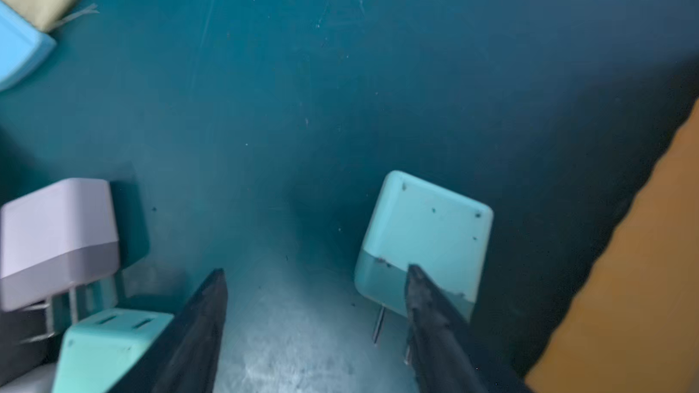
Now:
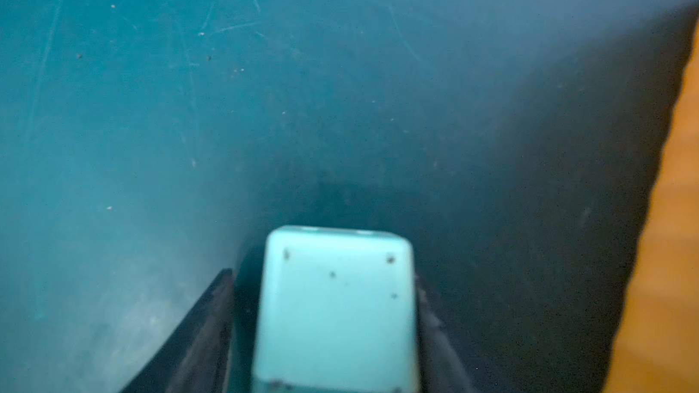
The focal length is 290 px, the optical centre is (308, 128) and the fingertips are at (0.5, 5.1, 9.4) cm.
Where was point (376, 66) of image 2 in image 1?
[454, 65]
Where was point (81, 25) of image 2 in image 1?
[229, 11]
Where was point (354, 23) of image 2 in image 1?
[439, 29]
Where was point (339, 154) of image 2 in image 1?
[417, 129]
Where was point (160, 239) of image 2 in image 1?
[279, 170]
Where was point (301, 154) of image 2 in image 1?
[387, 125]
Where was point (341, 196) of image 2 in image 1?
[415, 161]
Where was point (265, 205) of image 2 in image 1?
[356, 159]
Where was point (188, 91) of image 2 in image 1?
[305, 69]
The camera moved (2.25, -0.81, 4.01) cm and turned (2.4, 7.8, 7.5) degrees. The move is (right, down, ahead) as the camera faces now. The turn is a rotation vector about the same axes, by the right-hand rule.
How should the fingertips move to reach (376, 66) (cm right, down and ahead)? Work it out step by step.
In image 1: (454, 65)
Lens distortion: small
With the camera's turn undone = (454, 65) rotated by (-2.4, -7.8, -7.5) degrees = (399, 66)
Shift in x = 399 - 376 = 23 px
Pixels from centre = 399 - 308 = 91 px
Depth = (focal length × move right - pixels from centre × move ahead) / shift = (290 × 2.25 - 91 × 4.01) / 23 = (652.5 - 364.91) / 23 = 287.59 / 23 = 12.5 cm
Right of the camera ≈ 2.9 cm
Down from the camera ≈ -2.5 cm
From the fingertips = (right, down, depth) - fingertips = (2.9, -2.5, 12.5) - (0.5, 5.1, 9.4) = (2.4, -7.6, 3.1) cm
Would closing now pinch that exact spot? no
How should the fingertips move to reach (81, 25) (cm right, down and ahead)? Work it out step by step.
In image 1: (229, 11)
Lens distortion: small
With the camera's turn undone = (229, 11) rotated by (-2.4, -7.8, -7.5) degrees = (172, 34)
Shift in x = 172 - 81 = 91 px
Pixels from centre = 172 - 308 = -136 px
Depth = (focal length × move right - pixels from centre × move ahead) / shift = (290 × 2.25 - (-136) × 4.01) / 91 = (652.5 - (-545.36)) / 91 = 1197.86 / 91 = 13.2 cm
Right of the camera ≈ -10.4 cm
Down from the camera ≈ -4.3 cm
From the fingertips = (right, down, depth) - fingertips = (-10.4, -4.3, 13.2) - (0.5, 5.1, 9.4) = (-10.9, -9.4, 3.8) cm
Would closing now pinch that exact spot? no
